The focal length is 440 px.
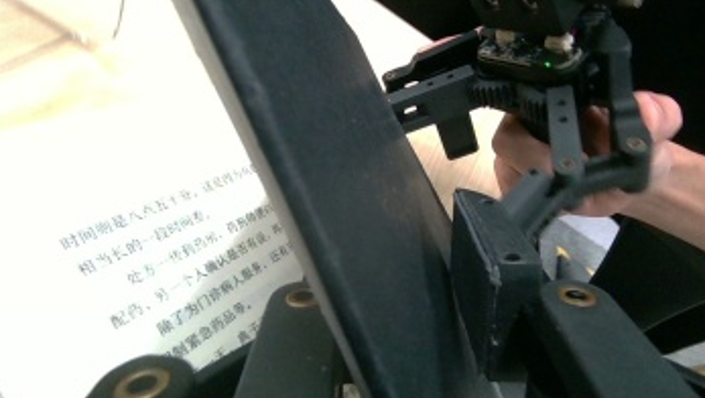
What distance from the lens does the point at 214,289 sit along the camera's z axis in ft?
0.638

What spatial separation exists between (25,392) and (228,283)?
0.252ft

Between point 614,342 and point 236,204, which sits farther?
point 236,204

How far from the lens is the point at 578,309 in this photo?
0.219 feet

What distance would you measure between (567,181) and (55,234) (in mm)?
197

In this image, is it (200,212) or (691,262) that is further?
(691,262)

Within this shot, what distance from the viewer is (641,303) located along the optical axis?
41.2 centimetres

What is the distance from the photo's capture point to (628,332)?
6.1 cm

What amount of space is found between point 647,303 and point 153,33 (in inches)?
18.69

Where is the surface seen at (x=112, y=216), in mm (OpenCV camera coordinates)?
(-103, 7, 195)

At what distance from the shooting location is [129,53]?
260mm

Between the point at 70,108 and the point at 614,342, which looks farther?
the point at 70,108

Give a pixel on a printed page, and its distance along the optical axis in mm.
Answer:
(149,240), 196 mm

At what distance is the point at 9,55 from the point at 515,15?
0.798 feet

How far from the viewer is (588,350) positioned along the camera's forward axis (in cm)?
5.7

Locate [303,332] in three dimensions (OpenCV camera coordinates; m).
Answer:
(-0.007, 0.020, 0.066)

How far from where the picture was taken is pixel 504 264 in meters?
0.074

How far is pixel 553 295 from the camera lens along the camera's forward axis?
7.1cm

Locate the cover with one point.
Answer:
(350, 187)
